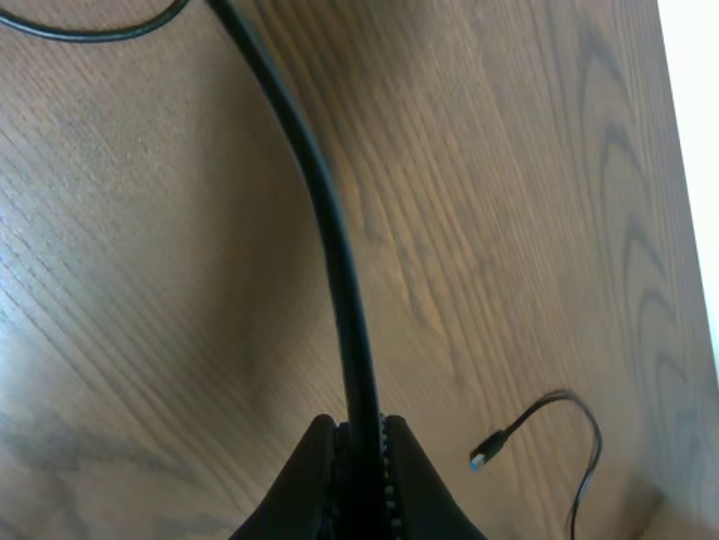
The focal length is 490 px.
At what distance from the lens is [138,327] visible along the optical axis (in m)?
0.266

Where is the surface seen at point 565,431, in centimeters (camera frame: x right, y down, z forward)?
(21.9, 17.1, 51.4)

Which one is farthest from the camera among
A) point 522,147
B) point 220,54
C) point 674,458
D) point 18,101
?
point 674,458

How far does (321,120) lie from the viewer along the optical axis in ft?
0.961

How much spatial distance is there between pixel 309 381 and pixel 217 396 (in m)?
0.062

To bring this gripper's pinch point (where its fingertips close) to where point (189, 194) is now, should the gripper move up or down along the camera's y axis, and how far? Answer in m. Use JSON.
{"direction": "up", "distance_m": 0.075}

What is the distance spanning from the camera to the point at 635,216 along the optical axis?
488 millimetres

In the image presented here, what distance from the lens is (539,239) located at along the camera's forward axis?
16.56 inches

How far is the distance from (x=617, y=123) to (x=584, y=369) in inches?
9.70

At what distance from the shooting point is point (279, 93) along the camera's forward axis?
276 millimetres

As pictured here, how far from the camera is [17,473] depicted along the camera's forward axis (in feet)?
0.827

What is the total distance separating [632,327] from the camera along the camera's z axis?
0.537 metres

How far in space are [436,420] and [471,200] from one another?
18.4 cm

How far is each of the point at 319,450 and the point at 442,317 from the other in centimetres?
31.5

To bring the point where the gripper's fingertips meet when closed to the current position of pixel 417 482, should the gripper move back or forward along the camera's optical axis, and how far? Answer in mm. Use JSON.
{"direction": "back", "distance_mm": 28}

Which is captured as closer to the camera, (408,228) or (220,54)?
(220,54)

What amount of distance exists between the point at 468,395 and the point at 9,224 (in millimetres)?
348

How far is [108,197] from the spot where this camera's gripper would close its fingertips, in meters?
0.207

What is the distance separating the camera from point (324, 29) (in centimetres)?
28.1

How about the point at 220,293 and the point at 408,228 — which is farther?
the point at 408,228

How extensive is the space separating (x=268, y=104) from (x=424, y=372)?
9.15 inches

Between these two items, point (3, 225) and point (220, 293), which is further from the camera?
point (220, 293)

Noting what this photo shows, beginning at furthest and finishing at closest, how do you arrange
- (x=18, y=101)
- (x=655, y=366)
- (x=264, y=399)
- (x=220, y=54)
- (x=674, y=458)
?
(x=674, y=458)
(x=655, y=366)
(x=264, y=399)
(x=220, y=54)
(x=18, y=101)

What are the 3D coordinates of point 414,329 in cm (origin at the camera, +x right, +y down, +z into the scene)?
(4.2, 4.5, 37.1)

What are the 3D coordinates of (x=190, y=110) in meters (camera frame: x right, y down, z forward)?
(-0.088, -0.084, 0.255)

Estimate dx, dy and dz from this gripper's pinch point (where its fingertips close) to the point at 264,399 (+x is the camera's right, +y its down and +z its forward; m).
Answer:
(-0.061, 0.051, 0.222)

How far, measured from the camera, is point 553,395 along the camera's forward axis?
487 mm
